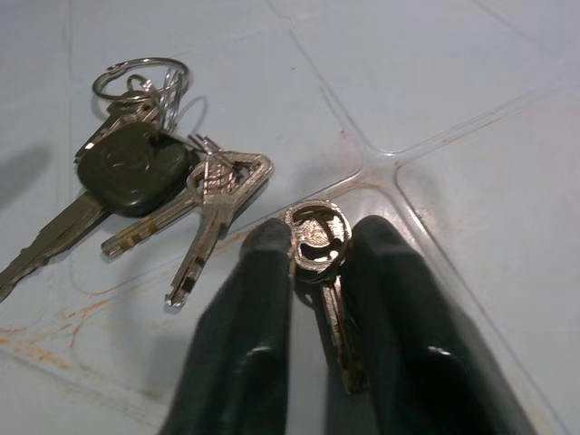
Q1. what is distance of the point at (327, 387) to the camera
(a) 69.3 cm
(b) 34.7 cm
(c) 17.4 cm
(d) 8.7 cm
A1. d

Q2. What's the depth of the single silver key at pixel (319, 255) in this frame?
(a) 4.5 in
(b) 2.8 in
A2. a

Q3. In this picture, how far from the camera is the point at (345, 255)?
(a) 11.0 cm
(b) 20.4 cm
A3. a

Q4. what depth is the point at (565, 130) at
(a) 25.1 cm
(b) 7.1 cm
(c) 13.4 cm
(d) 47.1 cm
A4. c

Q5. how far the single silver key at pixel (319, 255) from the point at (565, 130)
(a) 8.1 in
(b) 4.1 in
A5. b

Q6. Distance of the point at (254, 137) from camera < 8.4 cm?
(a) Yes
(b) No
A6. b

